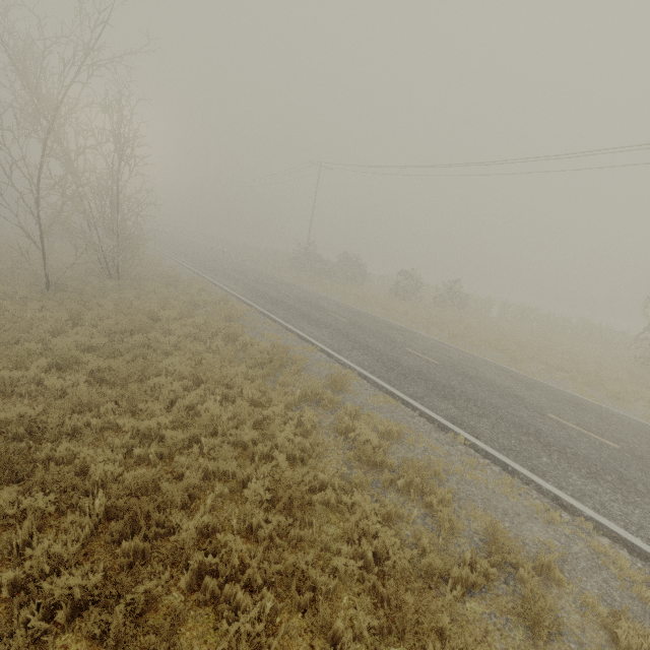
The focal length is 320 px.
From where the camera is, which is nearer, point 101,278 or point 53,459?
point 53,459

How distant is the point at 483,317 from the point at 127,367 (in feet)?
79.9

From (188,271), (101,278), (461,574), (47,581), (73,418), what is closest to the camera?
(47,581)

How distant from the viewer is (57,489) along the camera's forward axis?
5223 millimetres

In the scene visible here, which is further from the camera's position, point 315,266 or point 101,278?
point 315,266

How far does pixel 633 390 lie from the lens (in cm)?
1395

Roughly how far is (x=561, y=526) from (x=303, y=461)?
5.08 metres

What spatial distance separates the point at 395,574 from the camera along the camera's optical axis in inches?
192

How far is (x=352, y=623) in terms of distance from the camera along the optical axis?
167 inches

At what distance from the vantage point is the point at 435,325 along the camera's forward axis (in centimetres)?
2114

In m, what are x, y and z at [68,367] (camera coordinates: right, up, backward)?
(-7.26, -1.19, -9.20)

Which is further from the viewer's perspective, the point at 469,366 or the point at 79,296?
the point at 79,296

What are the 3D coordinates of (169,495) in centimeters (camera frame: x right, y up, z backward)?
(-244, -266, -509)

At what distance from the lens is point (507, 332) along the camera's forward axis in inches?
846

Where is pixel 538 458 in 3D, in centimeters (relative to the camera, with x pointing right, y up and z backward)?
(516, -322, -785)

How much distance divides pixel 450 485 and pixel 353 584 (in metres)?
3.09

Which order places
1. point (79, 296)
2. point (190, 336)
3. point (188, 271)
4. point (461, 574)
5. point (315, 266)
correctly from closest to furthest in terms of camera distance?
point (461, 574), point (190, 336), point (79, 296), point (188, 271), point (315, 266)

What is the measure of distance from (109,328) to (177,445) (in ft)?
23.6

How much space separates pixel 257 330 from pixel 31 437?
29.5ft

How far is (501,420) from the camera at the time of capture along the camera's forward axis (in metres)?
9.34

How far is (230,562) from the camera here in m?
4.56
